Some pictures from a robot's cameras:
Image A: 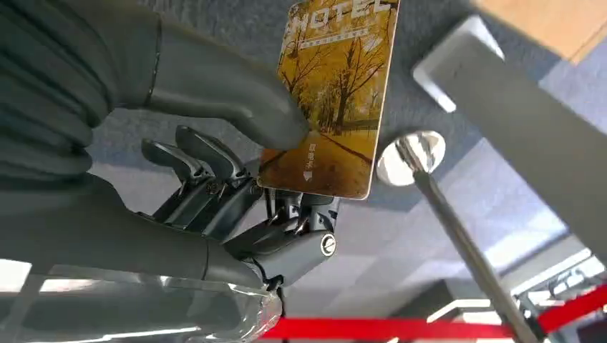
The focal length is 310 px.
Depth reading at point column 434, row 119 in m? 1.4 m or so.
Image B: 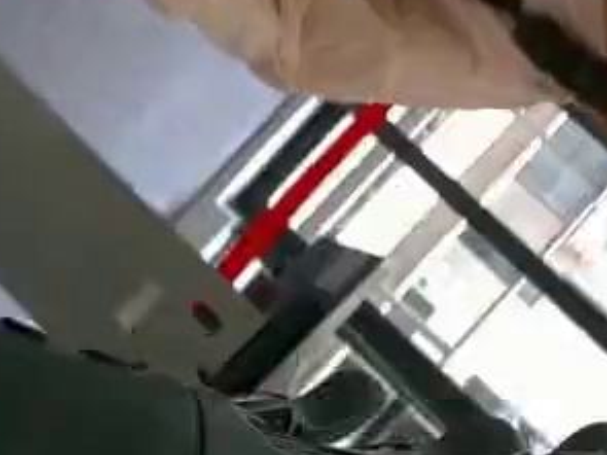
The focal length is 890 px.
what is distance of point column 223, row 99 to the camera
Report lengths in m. Somewhere near 3.0 m.
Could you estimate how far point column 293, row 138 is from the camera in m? Roughly 3.5 m.
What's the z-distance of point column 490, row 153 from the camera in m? Close to 3.4 m.
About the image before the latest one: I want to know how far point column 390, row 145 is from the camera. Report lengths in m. Approximately 1.5 m.
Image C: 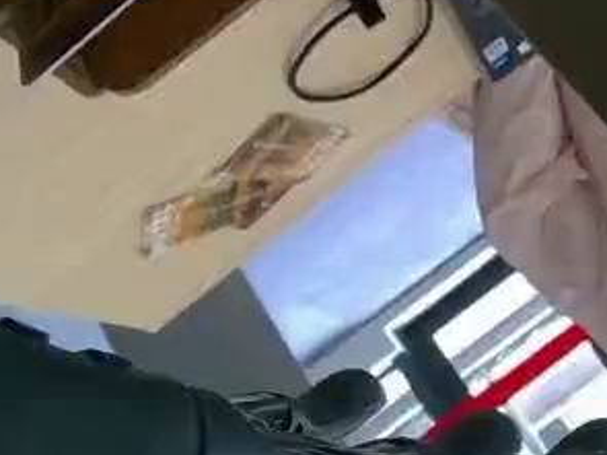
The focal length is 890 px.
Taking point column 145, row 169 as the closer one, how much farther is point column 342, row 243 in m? It's 2.2 m farther away.
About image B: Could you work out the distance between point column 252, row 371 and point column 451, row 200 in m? Looks like 2.5 m.
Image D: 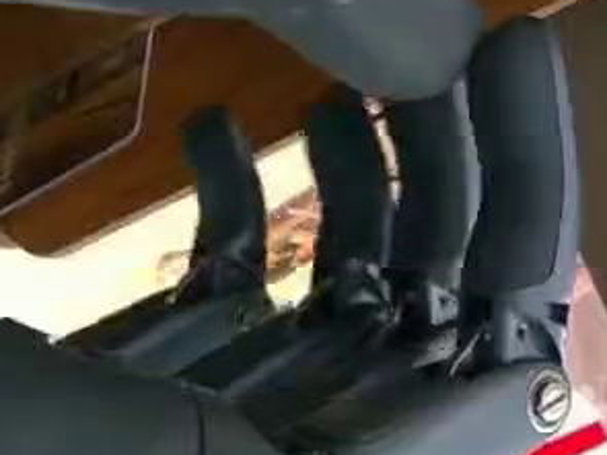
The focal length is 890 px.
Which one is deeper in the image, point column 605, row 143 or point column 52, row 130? Point column 605, row 143 is deeper.
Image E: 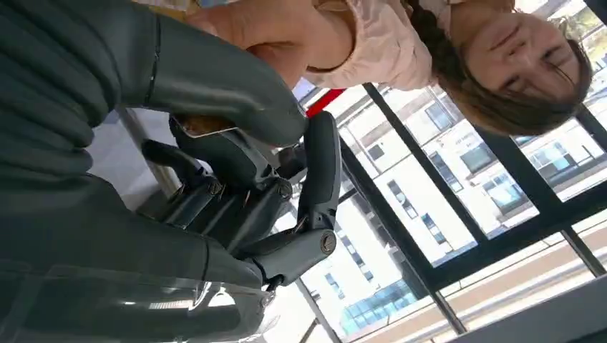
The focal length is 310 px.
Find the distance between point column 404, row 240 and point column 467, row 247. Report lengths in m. About 0.6 m, straight-line.
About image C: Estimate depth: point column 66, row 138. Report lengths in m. Point column 66, row 138 sits about 0.5 m away.
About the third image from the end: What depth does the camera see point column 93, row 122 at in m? Depth: 0.5 m.
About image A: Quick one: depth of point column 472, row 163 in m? 1.7 m or so.
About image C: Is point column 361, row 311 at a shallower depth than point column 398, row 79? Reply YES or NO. NO
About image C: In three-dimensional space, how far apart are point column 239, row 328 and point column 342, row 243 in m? Roughly 1.5 m.
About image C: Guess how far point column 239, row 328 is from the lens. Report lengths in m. Point column 239, row 328 sits about 1.2 m away.
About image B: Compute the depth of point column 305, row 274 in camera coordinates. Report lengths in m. It's 1.2 m away.
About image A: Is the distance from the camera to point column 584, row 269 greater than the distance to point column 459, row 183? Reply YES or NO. YES
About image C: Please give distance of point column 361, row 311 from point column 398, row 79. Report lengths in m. Around 2.7 m, point to point.
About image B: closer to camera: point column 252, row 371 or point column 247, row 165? It looks like point column 252, row 371 is nearer.
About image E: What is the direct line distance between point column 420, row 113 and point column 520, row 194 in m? 1.1 m
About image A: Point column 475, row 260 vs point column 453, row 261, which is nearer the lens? Point column 475, row 260 is nearer.
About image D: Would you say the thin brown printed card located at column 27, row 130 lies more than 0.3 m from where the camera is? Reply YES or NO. NO
